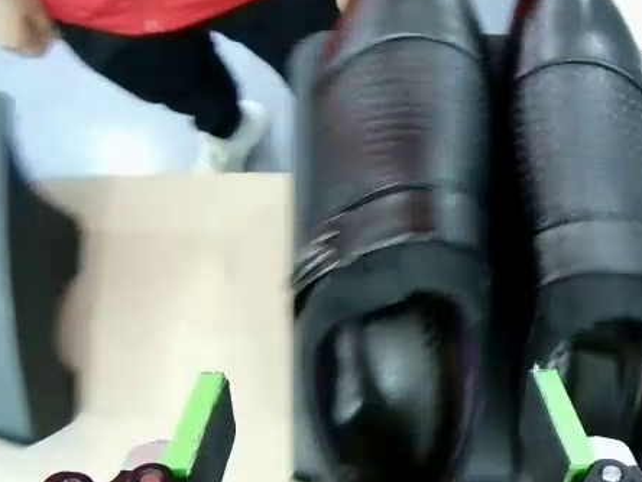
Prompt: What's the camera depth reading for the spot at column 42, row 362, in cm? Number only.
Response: 34.0

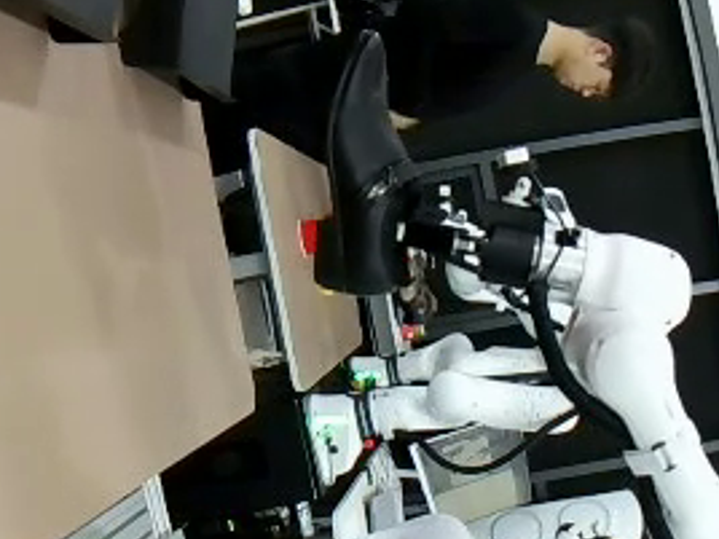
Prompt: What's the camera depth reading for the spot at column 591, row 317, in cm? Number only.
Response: 99.2

